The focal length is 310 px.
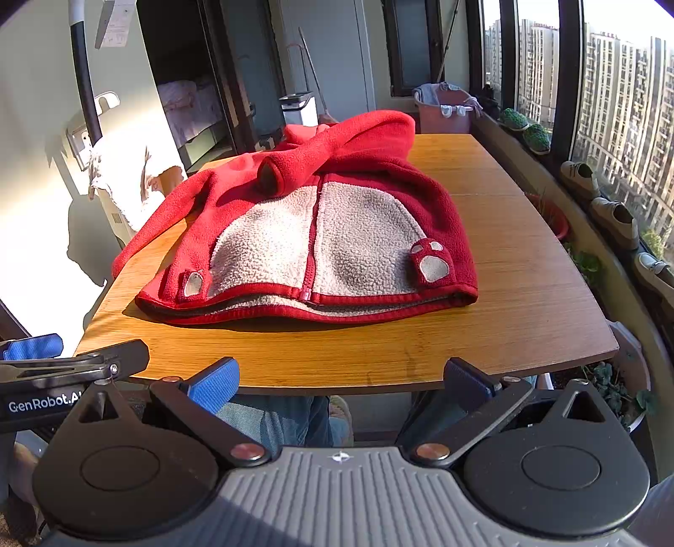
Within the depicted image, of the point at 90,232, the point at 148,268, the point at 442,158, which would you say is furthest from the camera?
the point at 90,232

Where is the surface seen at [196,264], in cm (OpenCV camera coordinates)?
(-16.3, -2.4, 33.0)

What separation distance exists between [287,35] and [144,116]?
6.228 feet

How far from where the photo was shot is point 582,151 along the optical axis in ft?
3.073

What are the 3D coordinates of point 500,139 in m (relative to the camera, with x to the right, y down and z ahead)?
(0.916, -0.842, 1.513)

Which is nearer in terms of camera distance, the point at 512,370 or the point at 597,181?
the point at 512,370

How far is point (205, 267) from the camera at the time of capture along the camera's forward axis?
1.079 ft

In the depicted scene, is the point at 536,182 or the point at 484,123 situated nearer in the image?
the point at 536,182

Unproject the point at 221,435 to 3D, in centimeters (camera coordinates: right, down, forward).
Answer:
(-2.7, 3.4, 6.3)

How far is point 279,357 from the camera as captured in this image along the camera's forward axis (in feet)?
0.846

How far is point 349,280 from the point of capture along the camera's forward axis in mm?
289

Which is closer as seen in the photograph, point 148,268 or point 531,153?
point 148,268

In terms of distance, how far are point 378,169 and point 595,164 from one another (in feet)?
3.580

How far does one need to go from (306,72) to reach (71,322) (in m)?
2.287

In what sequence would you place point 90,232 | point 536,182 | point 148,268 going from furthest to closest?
point 536,182 → point 90,232 → point 148,268

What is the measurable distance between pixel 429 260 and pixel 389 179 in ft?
0.579

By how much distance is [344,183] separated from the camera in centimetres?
42.2

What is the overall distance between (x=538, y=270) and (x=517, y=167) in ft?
4.650

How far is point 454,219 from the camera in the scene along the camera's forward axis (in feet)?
1.044

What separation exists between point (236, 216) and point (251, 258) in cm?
13.9

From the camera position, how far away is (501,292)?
0.905 ft

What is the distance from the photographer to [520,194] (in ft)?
1.296

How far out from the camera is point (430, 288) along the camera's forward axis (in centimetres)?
26.5
